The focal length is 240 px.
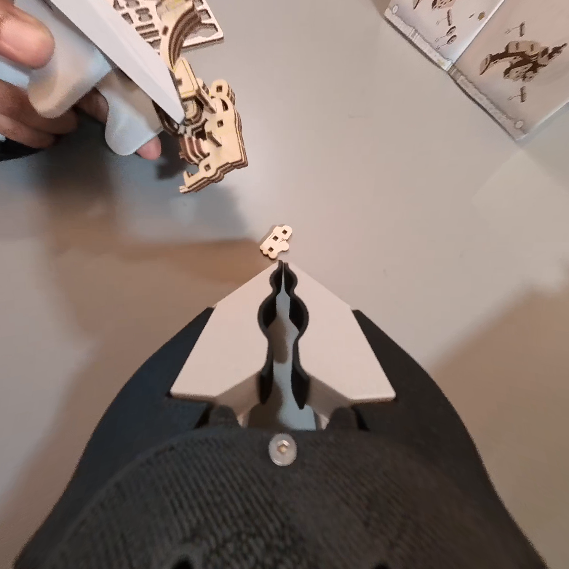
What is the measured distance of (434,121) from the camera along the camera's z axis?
7.94 inches

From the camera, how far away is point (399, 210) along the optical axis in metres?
0.18

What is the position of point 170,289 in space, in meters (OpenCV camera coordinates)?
(-0.075, 0.003, 0.156)

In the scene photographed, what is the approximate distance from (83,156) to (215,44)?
151 millimetres

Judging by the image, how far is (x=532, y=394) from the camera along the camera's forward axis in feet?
0.49

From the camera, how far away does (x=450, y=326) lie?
0.16m

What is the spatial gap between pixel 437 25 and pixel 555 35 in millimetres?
87

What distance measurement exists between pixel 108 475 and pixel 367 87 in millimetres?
286

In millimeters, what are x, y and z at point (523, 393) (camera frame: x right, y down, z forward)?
(148, 68, 148)

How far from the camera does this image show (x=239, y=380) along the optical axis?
2.65 inches

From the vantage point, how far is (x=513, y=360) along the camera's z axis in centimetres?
15.3

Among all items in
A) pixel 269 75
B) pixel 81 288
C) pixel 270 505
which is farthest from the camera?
pixel 269 75

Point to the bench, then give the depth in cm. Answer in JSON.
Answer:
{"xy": [400, 215], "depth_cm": 17.8}

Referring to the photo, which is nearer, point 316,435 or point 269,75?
point 316,435

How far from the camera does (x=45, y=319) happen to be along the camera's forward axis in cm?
14.8

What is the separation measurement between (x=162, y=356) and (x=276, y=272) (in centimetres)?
6.4

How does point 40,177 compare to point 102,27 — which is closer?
point 102,27

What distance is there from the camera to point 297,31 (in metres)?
0.22
